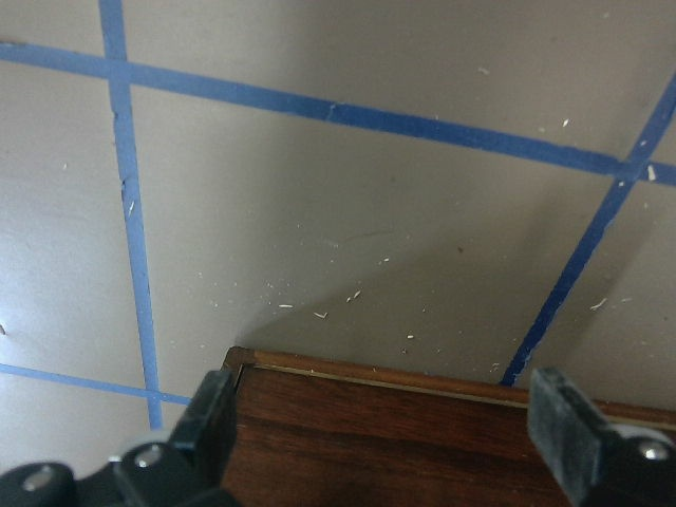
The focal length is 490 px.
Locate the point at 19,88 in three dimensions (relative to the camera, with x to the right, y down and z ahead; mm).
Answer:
(-154, -77, 231)

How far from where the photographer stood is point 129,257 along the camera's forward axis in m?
0.286

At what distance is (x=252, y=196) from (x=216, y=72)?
0.209ft

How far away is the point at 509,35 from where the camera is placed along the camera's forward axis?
0.653 feet

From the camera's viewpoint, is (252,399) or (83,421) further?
(83,421)

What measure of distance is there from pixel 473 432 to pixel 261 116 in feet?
0.690

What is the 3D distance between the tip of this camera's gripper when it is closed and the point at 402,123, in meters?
0.118

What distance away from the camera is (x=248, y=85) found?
0.220 meters

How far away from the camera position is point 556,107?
0.214 m

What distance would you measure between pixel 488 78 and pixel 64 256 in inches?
9.91

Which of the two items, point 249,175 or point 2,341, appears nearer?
point 249,175

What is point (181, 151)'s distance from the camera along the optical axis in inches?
9.56

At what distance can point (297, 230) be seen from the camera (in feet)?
0.869

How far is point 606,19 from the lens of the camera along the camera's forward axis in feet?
0.631

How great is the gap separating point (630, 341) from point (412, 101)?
19.6 centimetres

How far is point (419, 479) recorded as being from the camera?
25.5 centimetres

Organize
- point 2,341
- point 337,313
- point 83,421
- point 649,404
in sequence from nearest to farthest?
point 337,313 → point 649,404 → point 2,341 → point 83,421

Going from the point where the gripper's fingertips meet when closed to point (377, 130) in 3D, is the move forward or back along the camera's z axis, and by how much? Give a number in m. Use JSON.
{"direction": "forward", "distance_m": 0.068}

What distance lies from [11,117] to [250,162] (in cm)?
11.9

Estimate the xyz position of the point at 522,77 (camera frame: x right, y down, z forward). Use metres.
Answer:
(0.074, -0.074, 0.208)

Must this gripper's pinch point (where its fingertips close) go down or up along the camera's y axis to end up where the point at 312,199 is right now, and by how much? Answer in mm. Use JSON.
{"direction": "up", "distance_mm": 66}

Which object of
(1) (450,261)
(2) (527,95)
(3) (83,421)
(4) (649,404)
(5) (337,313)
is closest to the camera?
(2) (527,95)

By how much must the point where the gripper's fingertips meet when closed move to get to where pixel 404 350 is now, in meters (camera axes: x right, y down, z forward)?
(0.025, 0.023, 0.151)

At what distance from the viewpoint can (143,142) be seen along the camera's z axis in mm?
242

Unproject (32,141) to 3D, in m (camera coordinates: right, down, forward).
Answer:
(-0.158, -0.056, 0.247)

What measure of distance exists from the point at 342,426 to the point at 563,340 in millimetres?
140

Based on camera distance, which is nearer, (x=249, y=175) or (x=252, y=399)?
(x=249, y=175)
